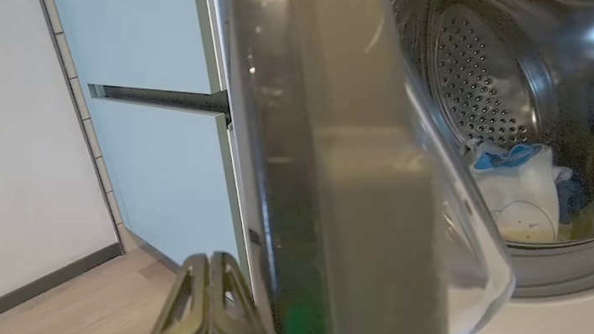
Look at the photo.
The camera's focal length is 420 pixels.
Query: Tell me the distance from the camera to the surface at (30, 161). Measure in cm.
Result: About 98.7cm.
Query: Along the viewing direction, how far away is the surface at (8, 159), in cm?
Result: About 94.7cm.
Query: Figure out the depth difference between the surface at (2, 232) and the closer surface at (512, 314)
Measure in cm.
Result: About 54.6cm.
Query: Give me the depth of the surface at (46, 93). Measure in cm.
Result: About 98.5cm.
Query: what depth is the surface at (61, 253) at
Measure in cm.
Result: About 108.9cm.
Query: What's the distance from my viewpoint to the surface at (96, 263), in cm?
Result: About 115.8cm.
